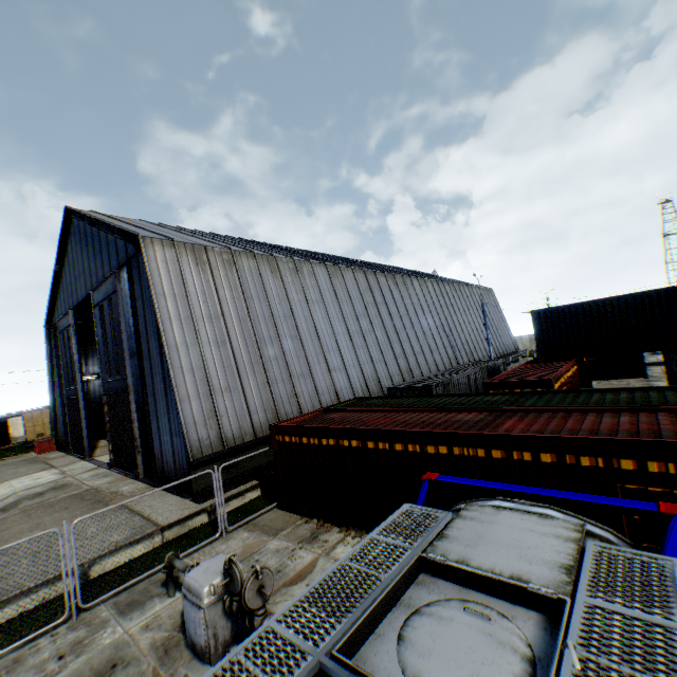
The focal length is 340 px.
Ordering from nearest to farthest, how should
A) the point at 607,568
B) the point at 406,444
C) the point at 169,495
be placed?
the point at 607,568 → the point at 406,444 → the point at 169,495

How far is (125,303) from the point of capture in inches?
670

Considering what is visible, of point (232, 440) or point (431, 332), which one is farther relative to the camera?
point (431, 332)

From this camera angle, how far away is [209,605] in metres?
6.10

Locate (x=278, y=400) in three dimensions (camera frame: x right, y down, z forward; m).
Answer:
(-2.89, 2.99, 16.36)

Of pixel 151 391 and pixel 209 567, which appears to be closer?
pixel 209 567

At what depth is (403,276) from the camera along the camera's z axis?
31000 millimetres

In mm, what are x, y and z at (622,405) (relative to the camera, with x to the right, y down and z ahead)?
(6499, 1537, 7746)

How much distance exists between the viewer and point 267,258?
63.6 ft

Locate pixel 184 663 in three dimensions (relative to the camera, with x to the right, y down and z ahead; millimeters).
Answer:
(-2789, 5893, 6133)

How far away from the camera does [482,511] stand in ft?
13.6

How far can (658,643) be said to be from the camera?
7.17 ft

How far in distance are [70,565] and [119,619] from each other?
1.67 m

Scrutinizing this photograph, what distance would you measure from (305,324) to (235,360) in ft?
17.3

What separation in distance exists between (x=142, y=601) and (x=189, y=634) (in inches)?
108

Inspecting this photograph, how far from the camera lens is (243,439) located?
566 inches

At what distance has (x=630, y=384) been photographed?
2389 centimetres

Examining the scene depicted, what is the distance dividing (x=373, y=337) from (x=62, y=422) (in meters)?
27.5

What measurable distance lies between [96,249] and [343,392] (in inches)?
652

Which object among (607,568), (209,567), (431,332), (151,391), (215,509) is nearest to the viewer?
(607,568)

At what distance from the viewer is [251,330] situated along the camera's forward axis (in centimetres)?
1675

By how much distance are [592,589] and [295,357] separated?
16.1 m

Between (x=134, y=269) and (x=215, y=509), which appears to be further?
(x=134, y=269)
